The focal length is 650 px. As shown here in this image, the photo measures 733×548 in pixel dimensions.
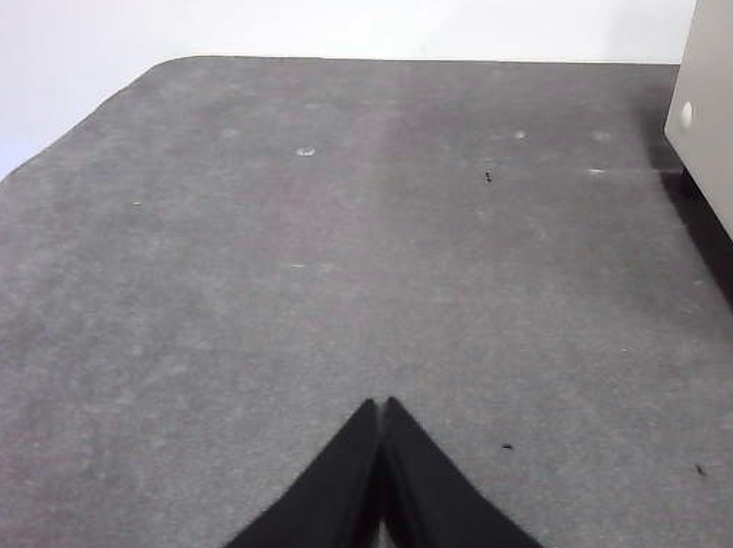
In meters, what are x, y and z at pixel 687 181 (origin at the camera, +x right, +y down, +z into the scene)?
(0.222, -0.064, 0.444)

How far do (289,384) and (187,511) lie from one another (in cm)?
7.1

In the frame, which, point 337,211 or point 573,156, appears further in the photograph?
point 573,156

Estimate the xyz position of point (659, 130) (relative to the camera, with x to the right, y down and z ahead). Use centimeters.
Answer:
(24.0, -11.8, 52.5)

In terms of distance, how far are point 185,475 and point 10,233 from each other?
23.9cm

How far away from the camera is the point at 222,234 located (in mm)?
405

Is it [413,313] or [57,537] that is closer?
[57,537]

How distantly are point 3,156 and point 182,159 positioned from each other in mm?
413

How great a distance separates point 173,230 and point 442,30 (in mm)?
399

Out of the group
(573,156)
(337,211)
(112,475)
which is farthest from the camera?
(573,156)

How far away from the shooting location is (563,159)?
1.593ft

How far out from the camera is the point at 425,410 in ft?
0.922

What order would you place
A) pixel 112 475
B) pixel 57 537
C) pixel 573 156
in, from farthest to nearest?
1. pixel 573 156
2. pixel 112 475
3. pixel 57 537

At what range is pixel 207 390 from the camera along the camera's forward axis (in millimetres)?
295

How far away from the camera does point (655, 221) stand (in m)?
0.406

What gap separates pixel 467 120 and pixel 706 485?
375 mm

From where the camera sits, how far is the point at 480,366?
0.303m

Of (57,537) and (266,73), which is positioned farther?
(266,73)

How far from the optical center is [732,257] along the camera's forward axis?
1.213ft

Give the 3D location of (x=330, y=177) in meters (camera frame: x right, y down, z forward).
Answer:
(-0.026, -0.070, 0.469)

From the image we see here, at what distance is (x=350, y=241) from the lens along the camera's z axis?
0.395m

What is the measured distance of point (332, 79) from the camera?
2.134 feet

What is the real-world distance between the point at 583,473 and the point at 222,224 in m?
0.263
